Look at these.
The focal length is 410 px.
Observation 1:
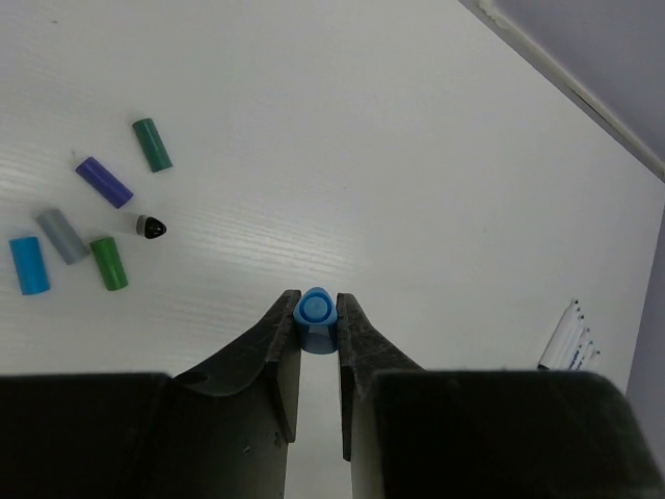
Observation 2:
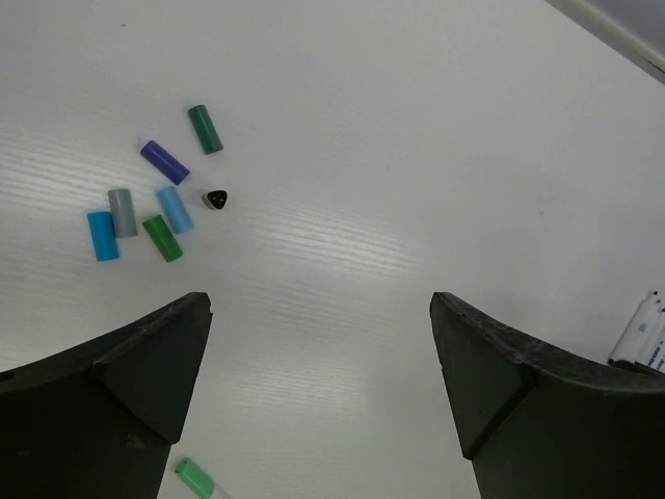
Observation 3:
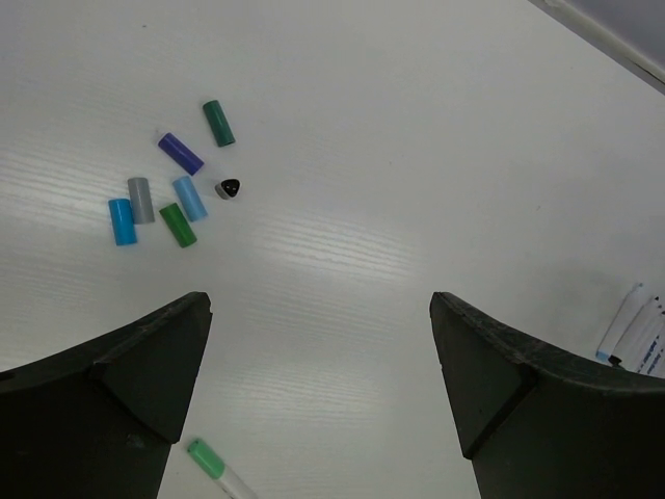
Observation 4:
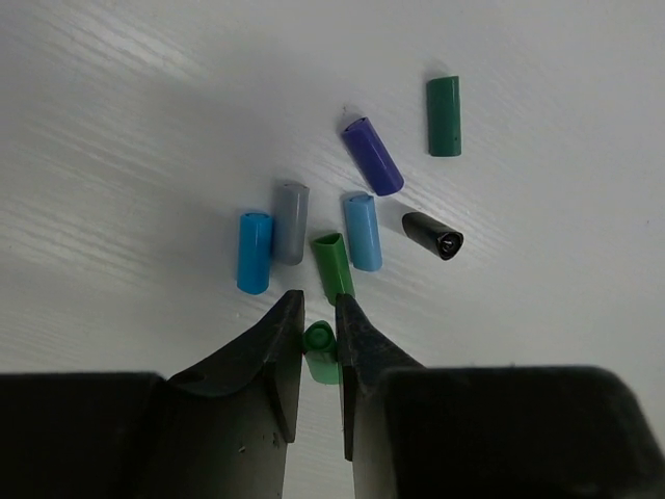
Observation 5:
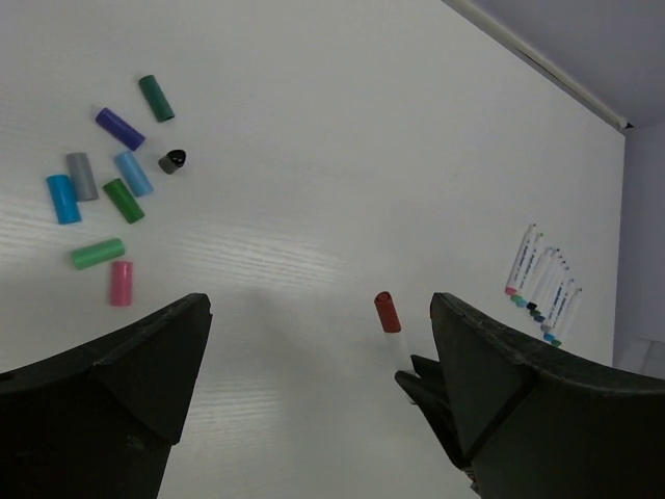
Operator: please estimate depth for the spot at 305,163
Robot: 359 millimetres
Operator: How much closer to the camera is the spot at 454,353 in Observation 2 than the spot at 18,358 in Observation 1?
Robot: 96 millimetres
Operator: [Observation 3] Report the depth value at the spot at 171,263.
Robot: 281 millimetres
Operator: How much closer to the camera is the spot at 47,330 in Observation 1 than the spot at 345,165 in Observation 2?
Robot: 89 millimetres
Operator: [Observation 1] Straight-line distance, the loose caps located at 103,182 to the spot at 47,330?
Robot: 88 millimetres
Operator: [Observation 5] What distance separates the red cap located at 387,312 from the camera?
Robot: 270 millimetres
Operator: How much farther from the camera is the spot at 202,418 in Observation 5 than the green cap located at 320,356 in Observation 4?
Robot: 167 millimetres
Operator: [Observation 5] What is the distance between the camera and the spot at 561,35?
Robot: 542 millimetres
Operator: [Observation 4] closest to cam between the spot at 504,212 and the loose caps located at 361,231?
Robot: the loose caps located at 361,231
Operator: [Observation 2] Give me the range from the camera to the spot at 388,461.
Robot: 355 millimetres
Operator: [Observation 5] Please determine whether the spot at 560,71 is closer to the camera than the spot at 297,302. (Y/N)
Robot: N
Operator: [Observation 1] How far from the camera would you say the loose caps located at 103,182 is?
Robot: 225 millimetres
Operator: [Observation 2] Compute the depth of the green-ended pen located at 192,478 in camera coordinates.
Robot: 282 millimetres
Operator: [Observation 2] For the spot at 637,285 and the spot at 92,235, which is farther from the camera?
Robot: the spot at 637,285
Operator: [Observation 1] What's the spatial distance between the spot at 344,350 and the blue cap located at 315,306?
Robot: 28 millimetres
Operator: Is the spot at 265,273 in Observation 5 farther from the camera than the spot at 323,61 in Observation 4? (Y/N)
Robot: Y
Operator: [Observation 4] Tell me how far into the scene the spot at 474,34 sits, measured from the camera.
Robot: 158 millimetres
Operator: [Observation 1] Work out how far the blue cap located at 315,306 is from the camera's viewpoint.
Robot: 116 millimetres
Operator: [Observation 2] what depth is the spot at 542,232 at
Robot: 405 millimetres
